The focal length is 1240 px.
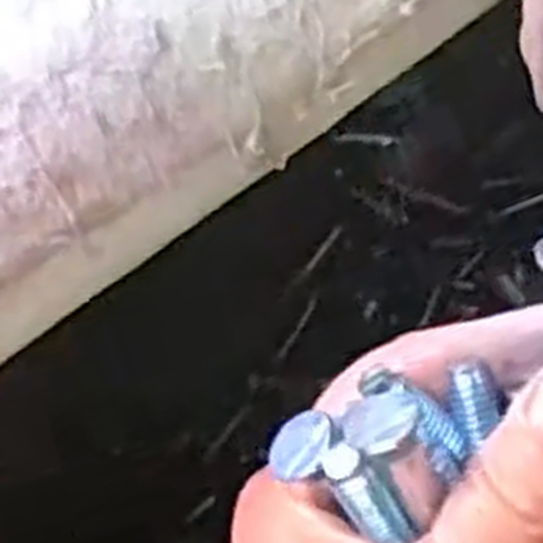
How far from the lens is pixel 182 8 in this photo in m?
0.26

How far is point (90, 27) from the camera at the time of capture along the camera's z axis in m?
0.26

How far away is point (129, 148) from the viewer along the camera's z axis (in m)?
0.26

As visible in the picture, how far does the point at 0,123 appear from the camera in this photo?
0.26m

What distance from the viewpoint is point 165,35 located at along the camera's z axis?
0.862 ft

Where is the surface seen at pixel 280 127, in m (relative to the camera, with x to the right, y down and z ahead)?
(0.002, -0.032, 0.274)

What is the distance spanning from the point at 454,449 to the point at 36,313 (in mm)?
101

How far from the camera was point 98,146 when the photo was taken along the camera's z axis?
26.0cm

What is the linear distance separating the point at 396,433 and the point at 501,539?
0.03 m

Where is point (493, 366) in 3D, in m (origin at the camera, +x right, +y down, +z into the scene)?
(0.042, 0.018, 0.236)

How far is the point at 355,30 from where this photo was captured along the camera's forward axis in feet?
0.88

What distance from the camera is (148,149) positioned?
0.26m

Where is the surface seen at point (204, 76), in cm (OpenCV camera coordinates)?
(-1.4, -4.1, 26.4)

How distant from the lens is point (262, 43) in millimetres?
265
